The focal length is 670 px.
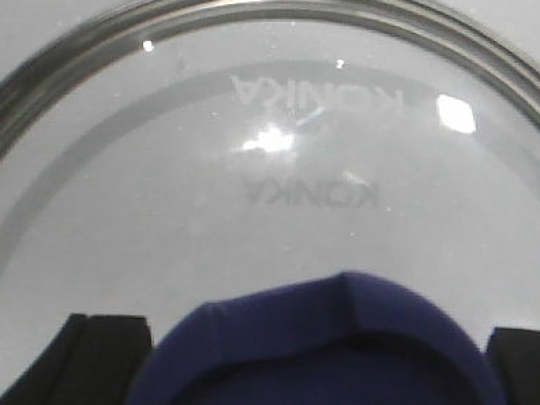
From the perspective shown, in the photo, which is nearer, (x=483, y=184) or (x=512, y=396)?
(x=512, y=396)

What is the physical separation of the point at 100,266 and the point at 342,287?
0.327 ft

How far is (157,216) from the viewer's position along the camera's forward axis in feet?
0.560

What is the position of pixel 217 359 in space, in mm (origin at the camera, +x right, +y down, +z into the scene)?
(-6, 19, 84)

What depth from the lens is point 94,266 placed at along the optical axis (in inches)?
6.74

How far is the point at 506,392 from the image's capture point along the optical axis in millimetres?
92

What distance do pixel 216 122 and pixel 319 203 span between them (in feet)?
0.109

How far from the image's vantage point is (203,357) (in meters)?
0.084

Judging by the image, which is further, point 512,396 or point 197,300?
point 197,300

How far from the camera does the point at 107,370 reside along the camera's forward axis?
0.311ft

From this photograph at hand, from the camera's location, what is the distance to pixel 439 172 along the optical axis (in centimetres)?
16.9

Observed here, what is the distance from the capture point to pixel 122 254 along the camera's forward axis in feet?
0.561

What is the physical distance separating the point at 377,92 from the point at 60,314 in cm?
9.7

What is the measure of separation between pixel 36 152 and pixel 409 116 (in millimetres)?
93

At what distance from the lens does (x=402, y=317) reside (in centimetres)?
8.4

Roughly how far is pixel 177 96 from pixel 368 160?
0.050m

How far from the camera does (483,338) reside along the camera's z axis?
170 mm

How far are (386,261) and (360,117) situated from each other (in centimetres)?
3.7

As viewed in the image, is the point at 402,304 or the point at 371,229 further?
the point at 371,229

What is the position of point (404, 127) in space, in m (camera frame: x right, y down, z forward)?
(0.034, -0.019, 0.168)

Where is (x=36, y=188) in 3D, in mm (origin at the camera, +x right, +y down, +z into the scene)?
(-58, -3, 171)
